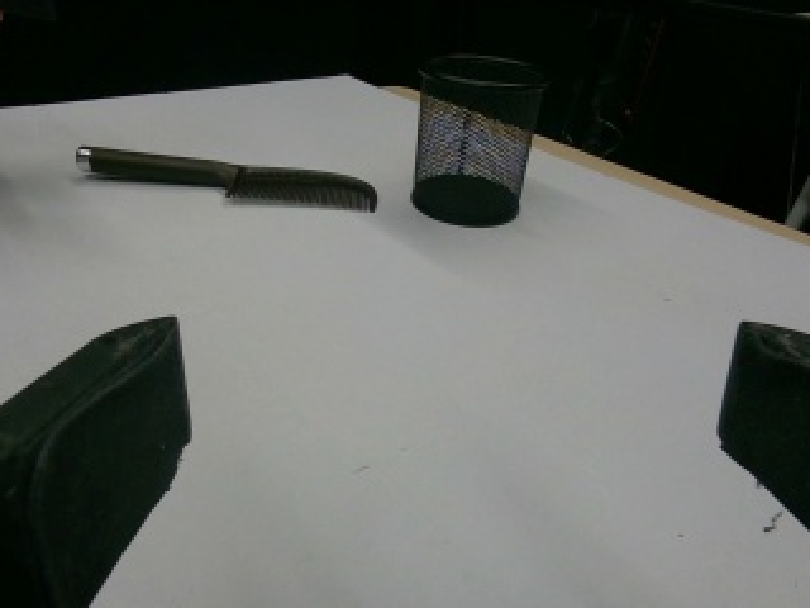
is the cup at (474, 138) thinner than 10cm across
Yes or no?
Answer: Yes.
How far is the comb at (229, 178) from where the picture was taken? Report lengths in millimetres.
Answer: 404
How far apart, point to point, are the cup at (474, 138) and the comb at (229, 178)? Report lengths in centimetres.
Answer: 18.2
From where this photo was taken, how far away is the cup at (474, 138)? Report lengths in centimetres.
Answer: 35.8
